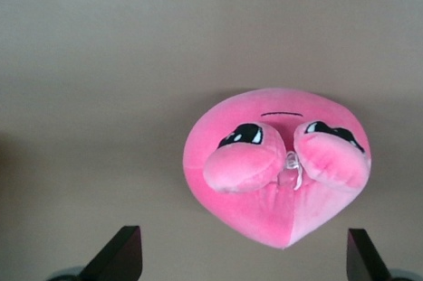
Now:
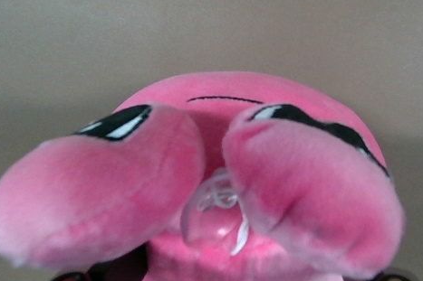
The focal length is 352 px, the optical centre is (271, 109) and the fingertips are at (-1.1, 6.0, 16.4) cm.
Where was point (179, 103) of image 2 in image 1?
[258, 117]
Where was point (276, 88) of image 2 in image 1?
[305, 103]
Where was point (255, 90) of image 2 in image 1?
[295, 106]
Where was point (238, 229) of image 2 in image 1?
[297, 178]
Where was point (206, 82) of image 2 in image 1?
[267, 103]
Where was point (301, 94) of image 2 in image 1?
[318, 105]
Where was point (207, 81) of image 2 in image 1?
[268, 102]
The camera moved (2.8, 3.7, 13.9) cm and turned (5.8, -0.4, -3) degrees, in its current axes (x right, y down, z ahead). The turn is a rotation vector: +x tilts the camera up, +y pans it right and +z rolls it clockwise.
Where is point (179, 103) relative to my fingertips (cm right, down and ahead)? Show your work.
In image 1: (258, 117)
Lens distortion: small
With the camera's turn undone = (258, 117) rotated by (-5.8, 0.4, 3) degrees = (259, 152)
Shift in x = 259 - 179 = 80 px
Pixels from centre = 259 - 271 = -12 px
Depth = (focal length * move right - pixels from centre * move ahead) / shift = (352 * 2.8 - (-12) * 13.9) / 80 = (985.6 - (-166.8)) / 80 = 1152.4 / 80 = 14.4 cm
Right of the camera = (x - centre x) * depth / focal length = (179 - 271) * 14.4 / 352 = -3.8 cm
Down from the camera = (y - centre y) * depth / focal length = (103 - 109) * 14.4 / 352 = -0.2 cm
From the fingertips = (right, down, depth) - fingertips = (-3.8, -0.2, 14.4) - (-1.1, 6.0, 16.4) = (-2.7, -6.2, -2.0) cm
Would closing now pinch that exact spot? no
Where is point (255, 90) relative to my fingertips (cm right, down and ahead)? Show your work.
In image 1: (295, 106)
Lens distortion: small
With the camera's turn undone = (295, 106) rotated by (-5.8, 0.4, 3) degrees = (297, 143)
Shift in y = 143 - 90 = 53 px
Pixels from centre = 143 - 109 = 34 px
Depth = (focal length * move down - pixels from centre * move ahead) / shift = (352 * 3.7 - 34 * 13.9) / 53 = (1302.4 - 472.6) / 53 = 829.8 / 53 = 15.7 cm
Right of the camera = (x - centre x) * depth / focal length = (255 - 271) * 15.7 / 352 = -0.7 cm
Down from the camera = (y - centre y) * depth / focal length = (90 - 109) * 15.7 / 352 = -0.8 cm
From the fingertips = (right, down, depth) - fingertips = (-0.7, -0.8, 15.7) - (-1.1, 6.0, 16.4) = (0.4, -6.8, -0.7) cm
Would closing now pinch that exact spot? no
